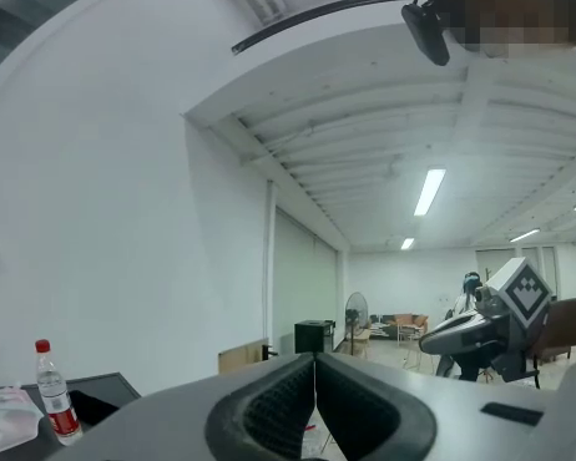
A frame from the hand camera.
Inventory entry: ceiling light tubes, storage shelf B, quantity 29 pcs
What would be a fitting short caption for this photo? Robot workspace in a white room
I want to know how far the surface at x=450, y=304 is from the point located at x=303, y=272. 15.3 feet or so.
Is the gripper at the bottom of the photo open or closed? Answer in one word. Closed
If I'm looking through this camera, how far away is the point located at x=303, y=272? Depth: 10.1 feet.
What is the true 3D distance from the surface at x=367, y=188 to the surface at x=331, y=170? Around 2.2 feet.
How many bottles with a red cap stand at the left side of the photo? One
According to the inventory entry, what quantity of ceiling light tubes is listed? 29 pcs
